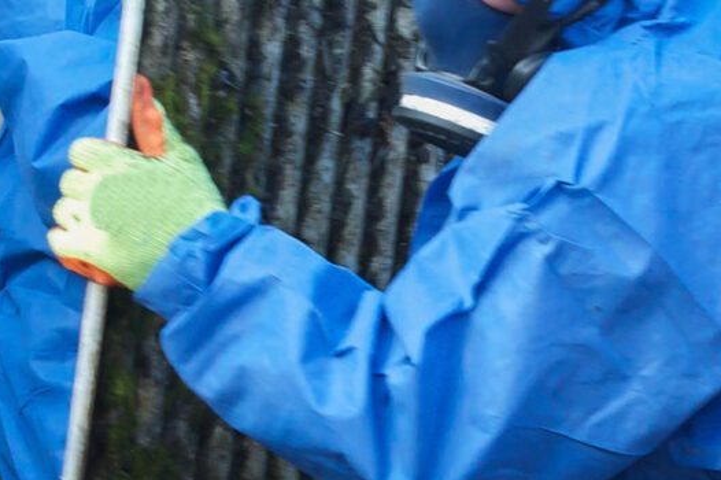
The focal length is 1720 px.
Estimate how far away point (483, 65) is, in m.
1.085
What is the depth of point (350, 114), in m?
1.323
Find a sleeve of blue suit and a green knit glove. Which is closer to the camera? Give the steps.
Sleeve of blue suit: pixel (484, 328), depth ~ 98.6 cm
Green knit glove: pixel (129, 203), depth ~ 109.7 cm
Comparison: 98.6 < 109.7
Closer: sleeve of blue suit
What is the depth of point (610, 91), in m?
0.994
